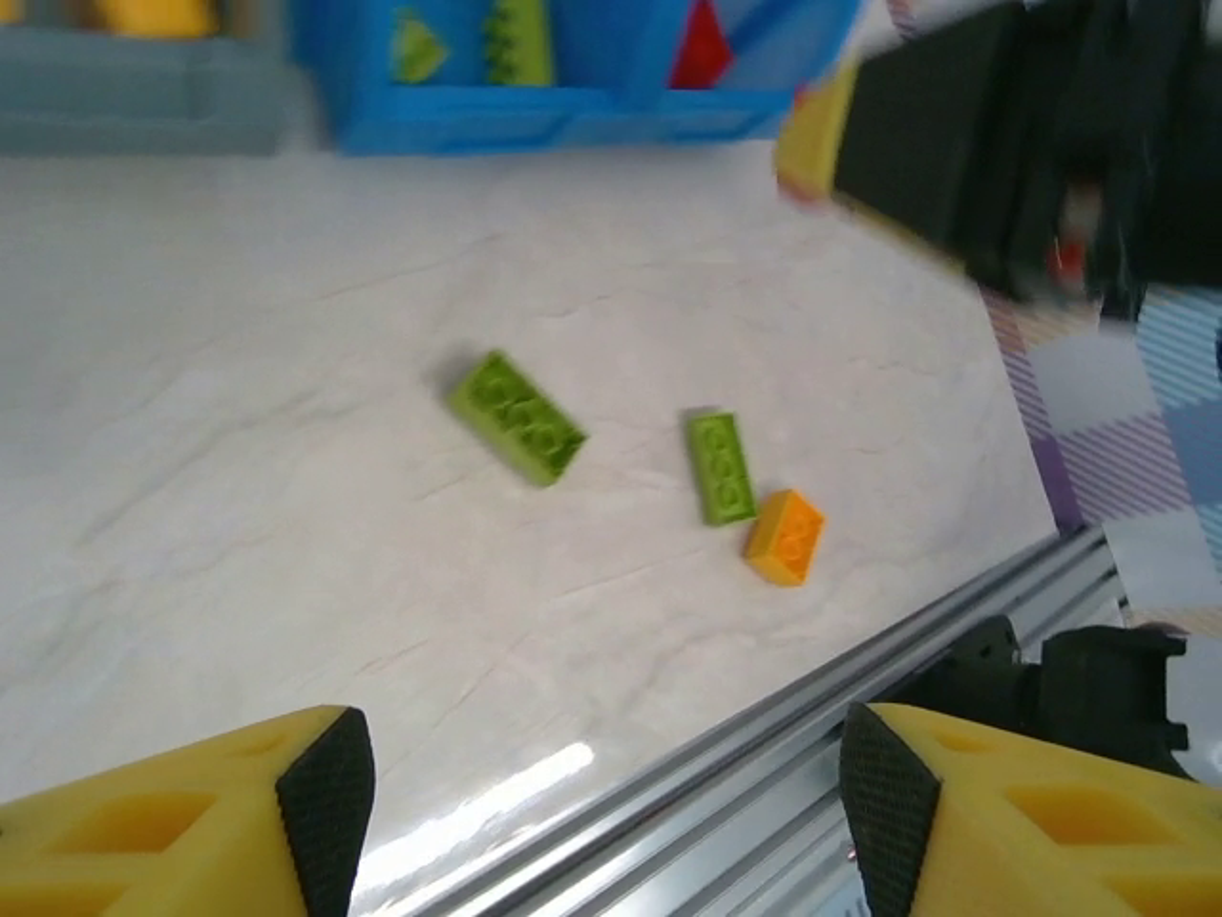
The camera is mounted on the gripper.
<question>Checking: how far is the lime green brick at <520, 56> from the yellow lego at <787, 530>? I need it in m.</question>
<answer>around 0.292 metres</answer>
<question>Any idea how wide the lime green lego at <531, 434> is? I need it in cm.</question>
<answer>around 3.4 centimetres</answer>
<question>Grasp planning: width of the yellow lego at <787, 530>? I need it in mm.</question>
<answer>around 38 millimetres</answer>
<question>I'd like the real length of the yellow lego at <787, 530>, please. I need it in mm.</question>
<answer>around 55 millimetres</answer>
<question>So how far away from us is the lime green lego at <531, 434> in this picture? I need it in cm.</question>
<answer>around 35.5 centimetres</answer>
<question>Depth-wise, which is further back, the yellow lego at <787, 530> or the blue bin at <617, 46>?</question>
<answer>the yellow lego</answer>
